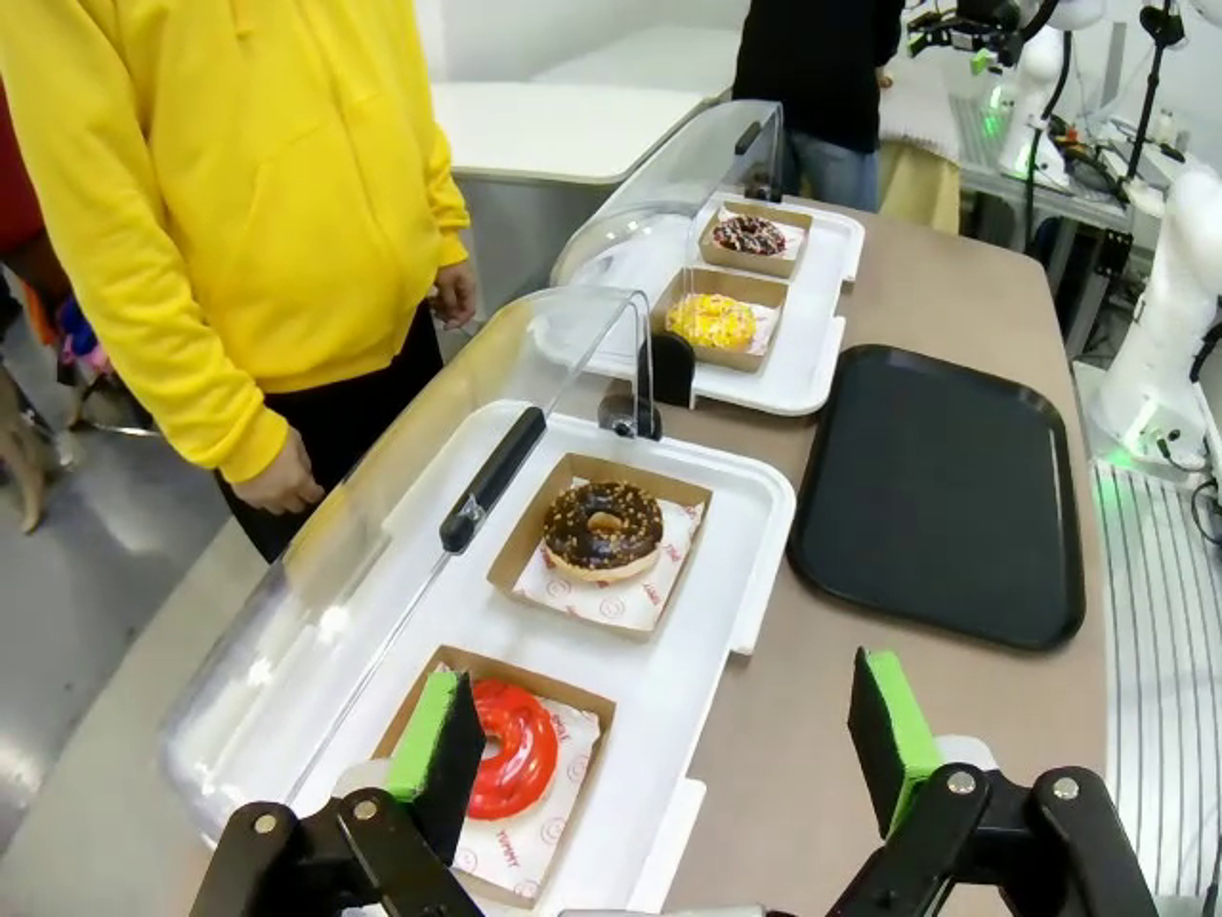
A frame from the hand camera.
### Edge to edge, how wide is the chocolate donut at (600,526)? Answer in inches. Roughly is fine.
approx. 3 in

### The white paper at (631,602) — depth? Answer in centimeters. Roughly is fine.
approx. 51 cm

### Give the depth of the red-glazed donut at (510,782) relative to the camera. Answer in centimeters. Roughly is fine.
approx. 38 cm

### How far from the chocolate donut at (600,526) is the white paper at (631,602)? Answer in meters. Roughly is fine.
approx. 0.06 m

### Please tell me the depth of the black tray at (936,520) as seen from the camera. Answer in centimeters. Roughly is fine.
approx. 56 cm

